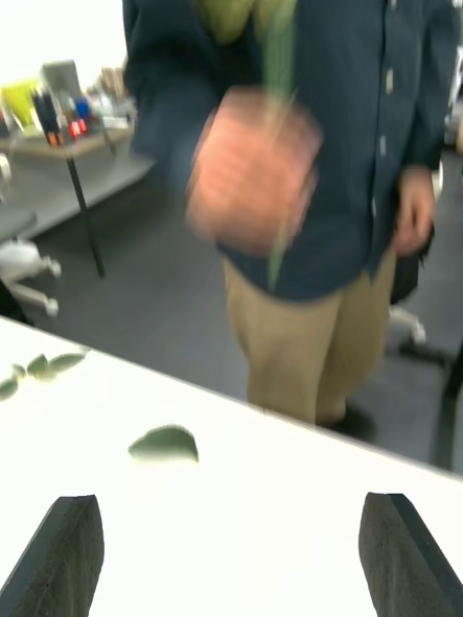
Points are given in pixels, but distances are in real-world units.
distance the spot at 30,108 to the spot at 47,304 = 114 cm.
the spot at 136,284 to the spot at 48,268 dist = 58 cm.
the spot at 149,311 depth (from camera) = 202 cm.
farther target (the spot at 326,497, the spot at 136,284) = The spot at 136,284.
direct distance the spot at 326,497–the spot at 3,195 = 232 cm.
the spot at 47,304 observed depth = 203 cm.
